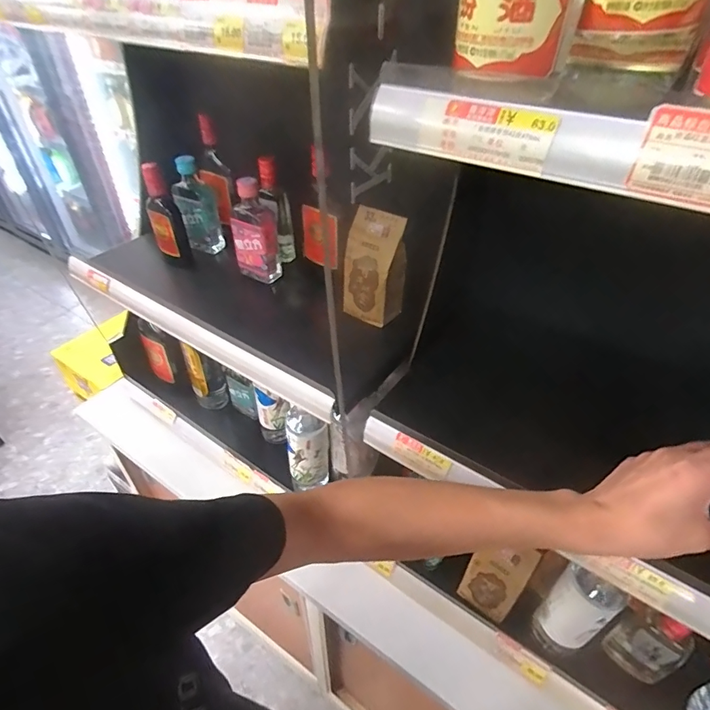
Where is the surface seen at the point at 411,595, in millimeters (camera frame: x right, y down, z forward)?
(82, 351, 649)

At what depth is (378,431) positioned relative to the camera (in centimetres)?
48.7

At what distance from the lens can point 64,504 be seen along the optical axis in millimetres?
259

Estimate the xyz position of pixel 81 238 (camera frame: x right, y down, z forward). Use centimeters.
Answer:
(-151.6, -64.5, 246.7)

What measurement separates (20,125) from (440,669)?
8.884 feet

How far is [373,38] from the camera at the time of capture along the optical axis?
296mm

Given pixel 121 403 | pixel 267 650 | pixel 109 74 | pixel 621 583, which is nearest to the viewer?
pixel 621 583

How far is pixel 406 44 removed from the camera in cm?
38.5

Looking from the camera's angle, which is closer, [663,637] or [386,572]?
[663,637]

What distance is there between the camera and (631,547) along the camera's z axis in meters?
0.336

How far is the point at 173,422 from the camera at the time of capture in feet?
2.719

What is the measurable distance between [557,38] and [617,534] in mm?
336

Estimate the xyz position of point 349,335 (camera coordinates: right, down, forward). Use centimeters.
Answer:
(-0.8, -2.8, 64.0)

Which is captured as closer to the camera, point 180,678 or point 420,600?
point 180,678

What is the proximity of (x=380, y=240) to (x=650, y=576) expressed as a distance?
1.417 feet

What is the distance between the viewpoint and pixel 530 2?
23.8cm

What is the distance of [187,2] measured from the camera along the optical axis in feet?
1.018

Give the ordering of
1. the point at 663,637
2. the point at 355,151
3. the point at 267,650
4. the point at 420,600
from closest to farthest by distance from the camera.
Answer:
1. the point at 355,151
2. the point at 663,637
3. the point at 420,600
4. the point at 267,650

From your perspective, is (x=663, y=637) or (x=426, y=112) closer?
(x=426, y=112)

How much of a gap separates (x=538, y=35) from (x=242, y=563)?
0.371 meters

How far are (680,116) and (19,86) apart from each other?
2.303 meters

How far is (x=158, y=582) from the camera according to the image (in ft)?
0.868

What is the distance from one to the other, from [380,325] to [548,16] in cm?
39.9
